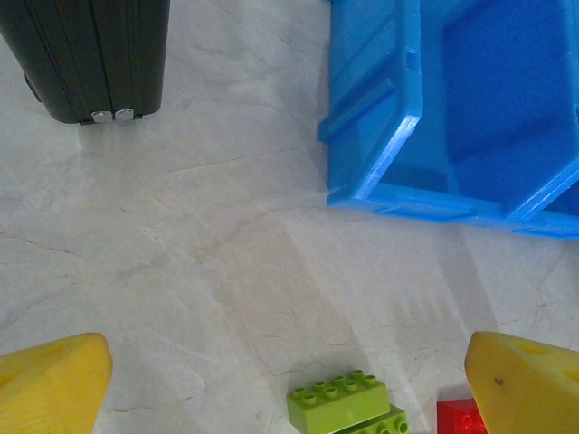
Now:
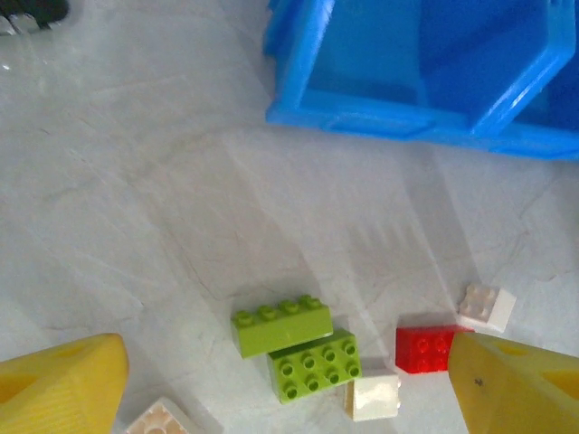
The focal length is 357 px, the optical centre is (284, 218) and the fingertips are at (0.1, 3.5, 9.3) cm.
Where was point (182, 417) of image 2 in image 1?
out of view
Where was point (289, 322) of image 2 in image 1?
[350, 402]
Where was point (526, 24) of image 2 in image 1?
[555, 134]
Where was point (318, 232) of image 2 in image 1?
[366, 307]
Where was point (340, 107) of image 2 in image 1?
[399, 197]
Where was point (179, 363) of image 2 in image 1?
out of view
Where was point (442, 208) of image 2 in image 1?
[471, 283]
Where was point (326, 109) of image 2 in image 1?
[388, 199]
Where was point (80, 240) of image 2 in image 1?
[148, 317]
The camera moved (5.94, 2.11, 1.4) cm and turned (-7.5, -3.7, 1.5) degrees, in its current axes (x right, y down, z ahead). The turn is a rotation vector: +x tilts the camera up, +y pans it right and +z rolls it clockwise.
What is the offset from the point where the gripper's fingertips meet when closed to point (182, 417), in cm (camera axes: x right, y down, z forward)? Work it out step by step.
Same point in image 1: out of view, so can't triangulate
Depth ≈ 22.7 cm
Right of the camera ≈ -6.6 cm
Down from the camera ≈ 12.8 cm
Offset = (right, down, depth) - fingertips = (-6.6, 12.8, 22.7) - (0.1, 3.5, 9.3) = (-6.7, 9.3, 13.4) cm
Between the fingers? no
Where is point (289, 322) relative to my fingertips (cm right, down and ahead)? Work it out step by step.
Same point in image 1: (350, 402)
Lens distortion: small
With the camera's turn undone = (350, 402) rotated by (7.5, 3.7, -1.5) degrees = (374, 346)
Shift in x = 374 - 289 = 85 px
Pixels from centre = 374 - 284 = 90 px
Depth = (focal length · move right - pixels from centre · move ahead) / shift = (357 · 5.94 - 90 · 1.4) / 85 = (2120.58 - 126) / 85 = 1994.58 / 85 = 23.5 cm
Right of the camera = (x - centre x) · depth / focal length = (289 - 284) · 23.5 / 357 = 0.3 cm
Down from the camera = (y - centre y) · depth / focal length = (322 - 218) · 23.5 / 357 = 6.8 cm
Offset = (right, down, depth) - fingertips = (0.3, 6.8, 23.5) - (0.1, 3.5, 9.3) = (0.2, 3.3, 14.2) cm
Between the fingers? no
